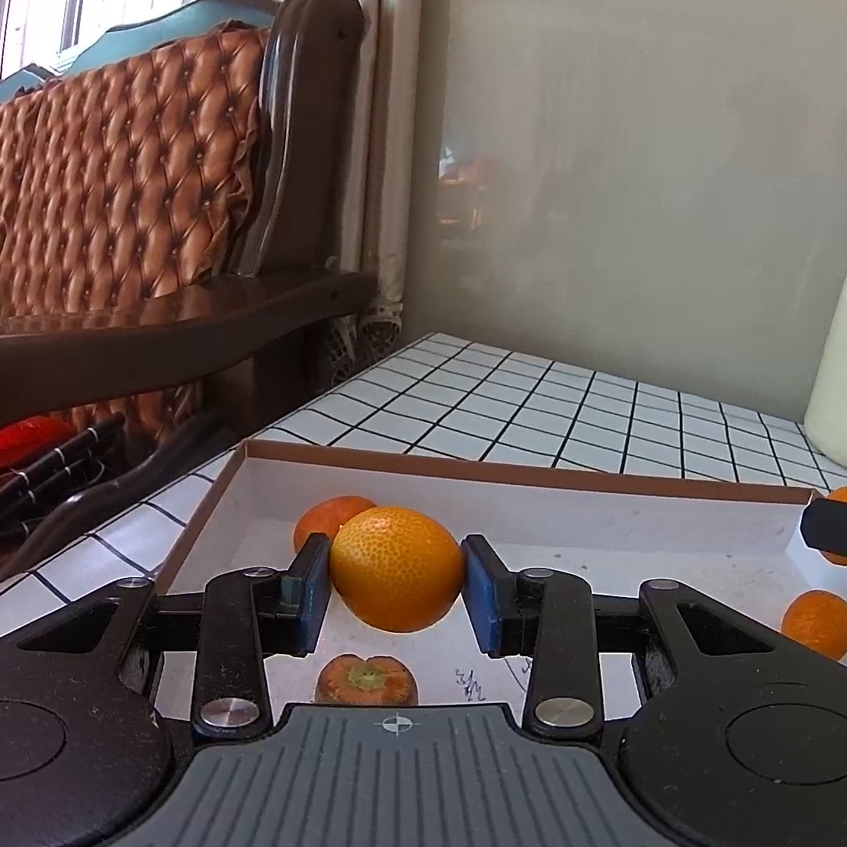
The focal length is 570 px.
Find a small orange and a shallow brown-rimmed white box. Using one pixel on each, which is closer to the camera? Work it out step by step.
Small orange: at (323, 518), depth ≈ 24.0 cm
Shallow brown-rimmed white box: at (730, 539), depth ≈ 28.0 cm
Comparison: 24.0 < 28.0
Closer: small orange
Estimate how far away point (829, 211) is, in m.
0.45
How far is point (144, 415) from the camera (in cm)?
55.7
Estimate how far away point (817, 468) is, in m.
0.40
